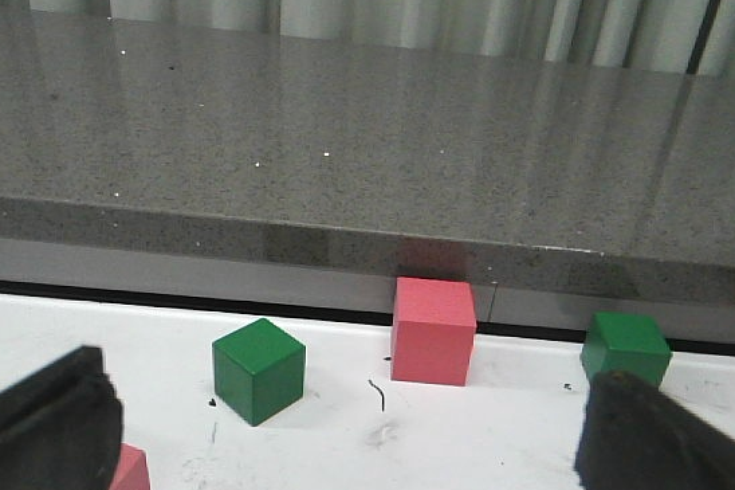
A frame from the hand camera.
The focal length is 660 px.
Which side of the green cube at [259, 361], left or right as the camera sees it, would you poke so that it slides closer to the pink cube at [435, 325]? Answer: left
Which of the two gets the smaller horizontal pixel coordinate, the pink cube at [435, 325] or the green cube at [259, 361]? Answer: the green cube
